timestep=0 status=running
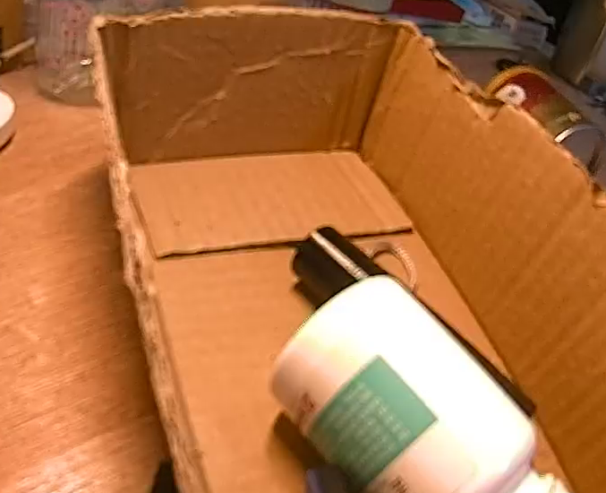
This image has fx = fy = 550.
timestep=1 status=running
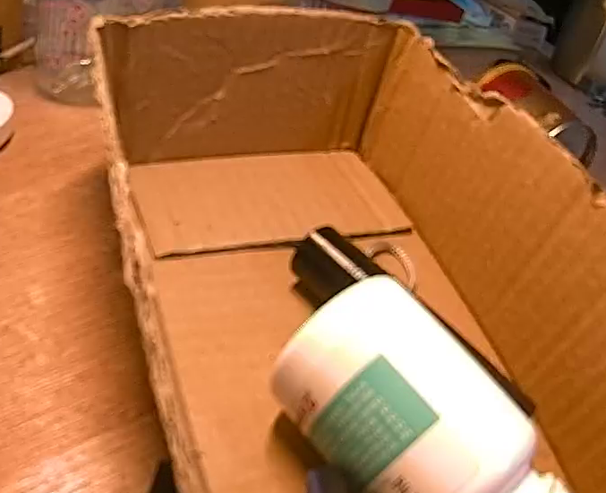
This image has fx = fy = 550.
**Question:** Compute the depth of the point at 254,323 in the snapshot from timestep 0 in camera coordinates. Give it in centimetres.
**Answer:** 16.4 cm

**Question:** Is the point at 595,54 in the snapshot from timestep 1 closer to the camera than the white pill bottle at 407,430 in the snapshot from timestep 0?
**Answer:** no

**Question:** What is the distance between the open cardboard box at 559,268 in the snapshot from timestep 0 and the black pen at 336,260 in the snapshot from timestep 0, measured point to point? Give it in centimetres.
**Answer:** 7.0 cm

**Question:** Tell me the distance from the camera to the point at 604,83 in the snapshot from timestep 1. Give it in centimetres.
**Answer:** 51.8 cm

